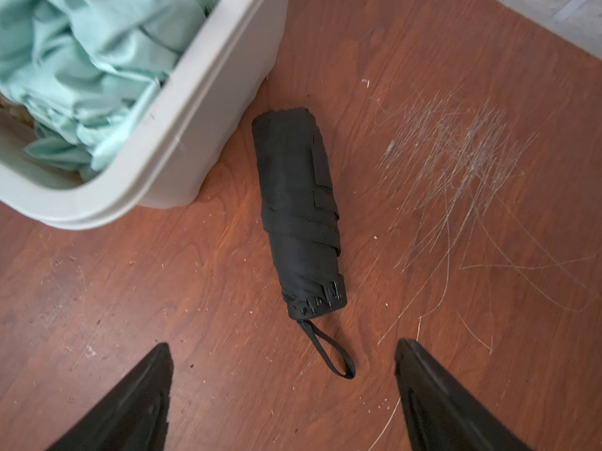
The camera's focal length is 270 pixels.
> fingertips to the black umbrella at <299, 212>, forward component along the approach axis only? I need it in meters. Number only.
0.116
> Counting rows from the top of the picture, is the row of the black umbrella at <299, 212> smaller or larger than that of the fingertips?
smaller
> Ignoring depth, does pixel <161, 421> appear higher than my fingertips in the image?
no
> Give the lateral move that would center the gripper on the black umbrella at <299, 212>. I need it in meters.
right: 0.007
